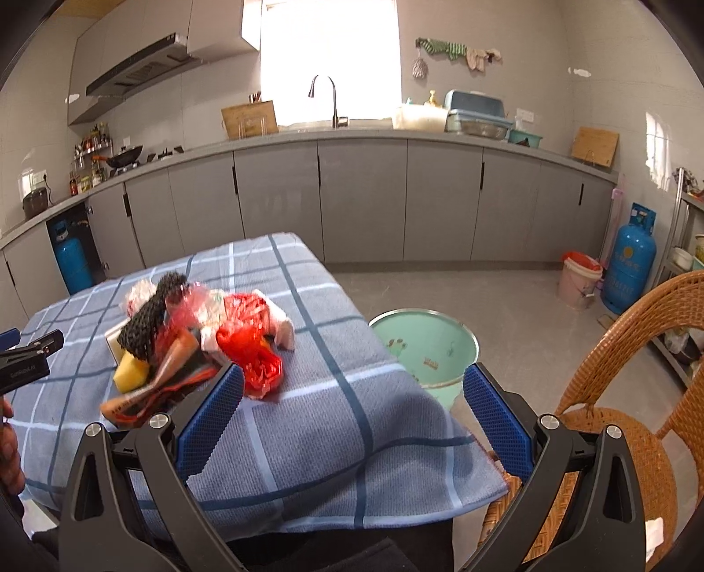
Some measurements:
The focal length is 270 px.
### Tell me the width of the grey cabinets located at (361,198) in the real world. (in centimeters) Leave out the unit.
41.6

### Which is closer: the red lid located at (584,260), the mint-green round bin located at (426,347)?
mint-green round bin

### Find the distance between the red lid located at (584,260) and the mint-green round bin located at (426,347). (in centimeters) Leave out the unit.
129.4

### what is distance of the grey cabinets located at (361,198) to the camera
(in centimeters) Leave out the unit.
128.1

